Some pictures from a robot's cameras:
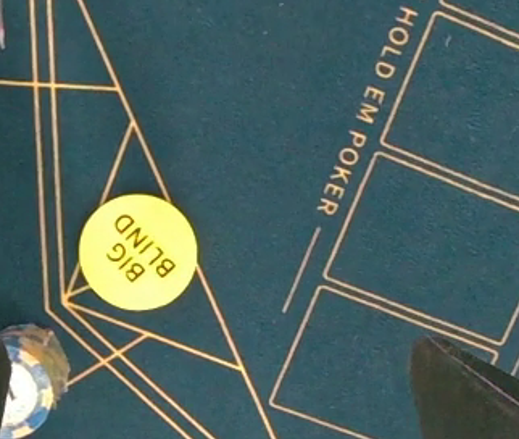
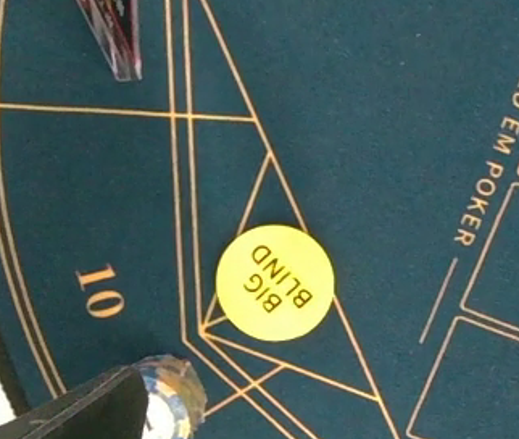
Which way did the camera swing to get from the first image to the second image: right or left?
left

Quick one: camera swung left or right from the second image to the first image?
right

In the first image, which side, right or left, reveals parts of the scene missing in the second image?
right

